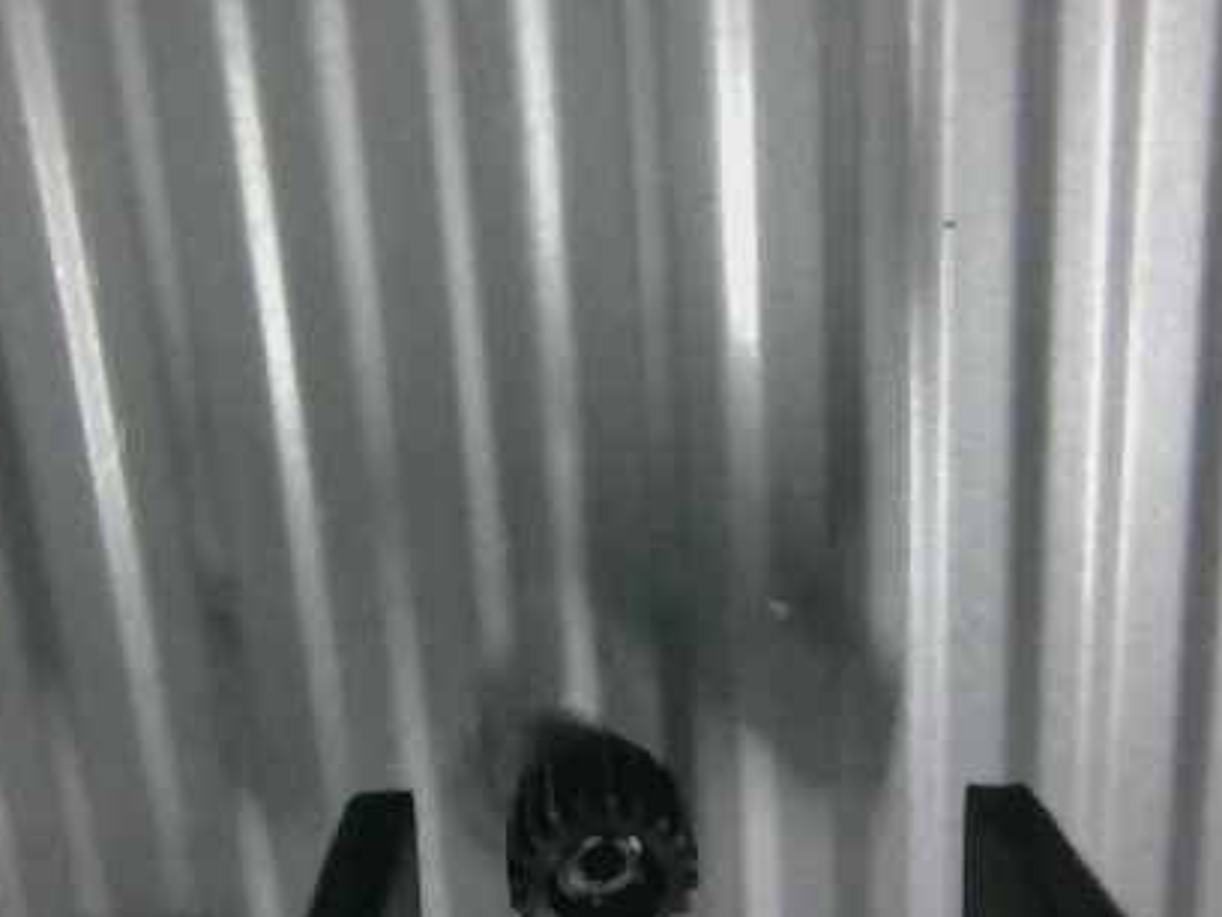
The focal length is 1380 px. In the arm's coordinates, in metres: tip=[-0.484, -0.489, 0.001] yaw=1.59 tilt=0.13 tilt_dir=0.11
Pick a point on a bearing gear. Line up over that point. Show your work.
Bearing gear: pixel (603, 855)
Going straight down, the gripper lands at: (689, 867)
Gap right in the picture ≈ -0.010 m
Gap up in the picture ≈ 0.003 m
Picture right, in the arm's axes = (cos(yaw), sin(yaw)) = (cos(1.59), sin(1.59)) = (-0.019, 1.000)
Picture up, in the arm's axes = (-sin(yaw), cos(yaw)) = (-1.000, -0.019)
Move = gap right * picture right + gap up * picture up = -0.010 * (-0.019, 1.000) + 0.003 * (-1.000, -0.019) = (-0.003, -0.010) m
Target = tip + move = (-0.484, -0.489) + (-0.003, -0.010) = (-0.487, -0.499) m
Distance to move = sqrt((-0.003)^2 + (-0.010)^2) = 0.010 m
Lined up to begin with (within 0.02 m)? 0.010 < 0.02, so yes
